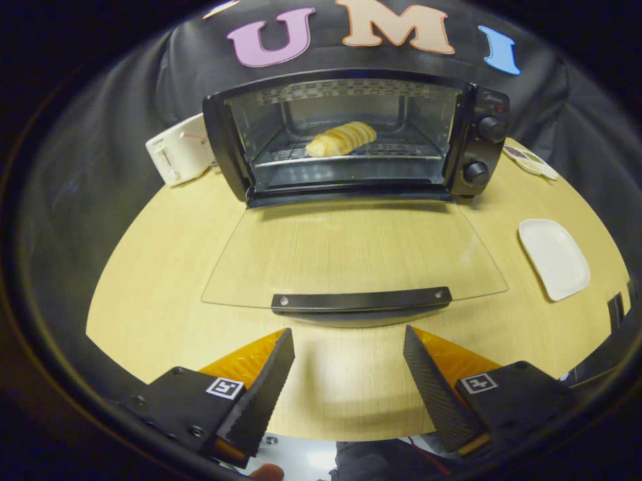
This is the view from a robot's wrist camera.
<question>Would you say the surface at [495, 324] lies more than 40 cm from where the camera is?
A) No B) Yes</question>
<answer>A</answer>
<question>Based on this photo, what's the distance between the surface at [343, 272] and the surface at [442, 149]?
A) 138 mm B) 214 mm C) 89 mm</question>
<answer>B</answer>
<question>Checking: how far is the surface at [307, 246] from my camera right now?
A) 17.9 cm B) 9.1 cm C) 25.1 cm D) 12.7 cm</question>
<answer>C</answer>
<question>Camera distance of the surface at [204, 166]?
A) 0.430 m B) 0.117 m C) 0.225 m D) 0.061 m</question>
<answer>A</answer>
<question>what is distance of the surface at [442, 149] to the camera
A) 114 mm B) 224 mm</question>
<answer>B</answer>
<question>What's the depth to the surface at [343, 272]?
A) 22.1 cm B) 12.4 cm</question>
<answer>A</answer>
